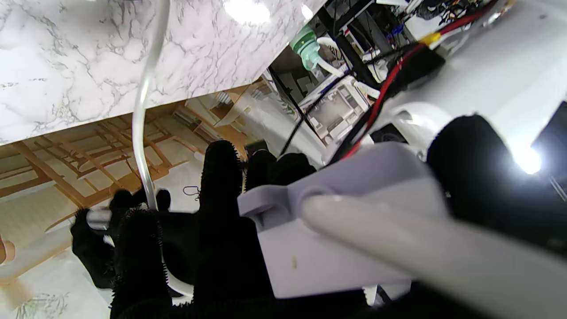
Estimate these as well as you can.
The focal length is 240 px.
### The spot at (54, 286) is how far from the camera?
18.9 inches.

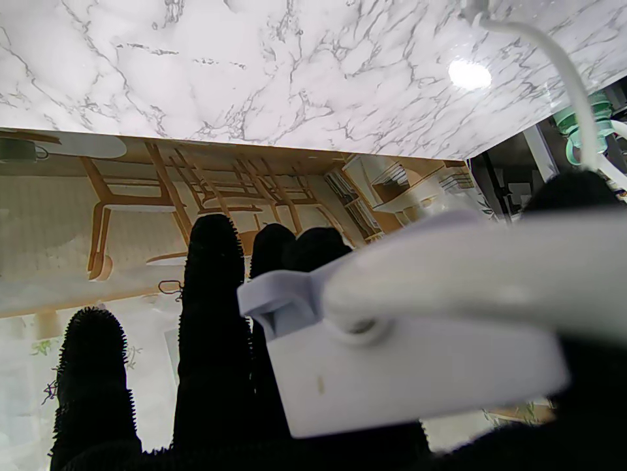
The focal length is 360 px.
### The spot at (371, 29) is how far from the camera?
14.3 inches.

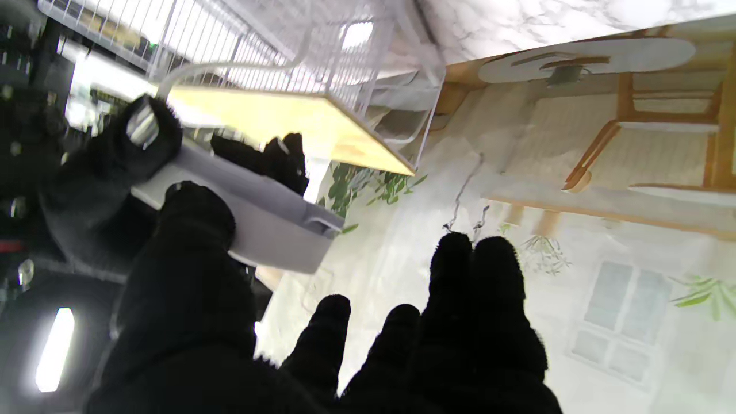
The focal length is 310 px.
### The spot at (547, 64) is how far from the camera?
27.2 inches.

